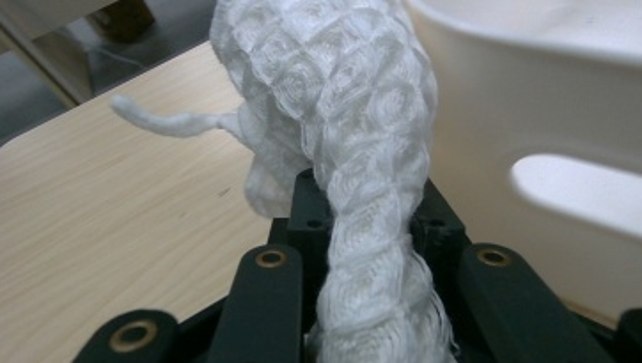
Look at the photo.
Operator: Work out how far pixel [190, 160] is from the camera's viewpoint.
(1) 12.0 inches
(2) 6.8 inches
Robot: 1
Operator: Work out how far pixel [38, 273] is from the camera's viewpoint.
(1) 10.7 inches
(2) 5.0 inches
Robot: 1
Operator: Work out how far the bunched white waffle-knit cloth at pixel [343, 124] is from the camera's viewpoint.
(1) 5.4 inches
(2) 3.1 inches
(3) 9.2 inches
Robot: 2
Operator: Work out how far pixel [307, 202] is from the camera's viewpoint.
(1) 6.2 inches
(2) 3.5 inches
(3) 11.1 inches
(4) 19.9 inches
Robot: 2
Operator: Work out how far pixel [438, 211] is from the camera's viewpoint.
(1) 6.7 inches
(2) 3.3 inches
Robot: 2
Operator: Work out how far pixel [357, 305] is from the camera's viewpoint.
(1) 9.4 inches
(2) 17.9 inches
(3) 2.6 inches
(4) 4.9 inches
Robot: 3
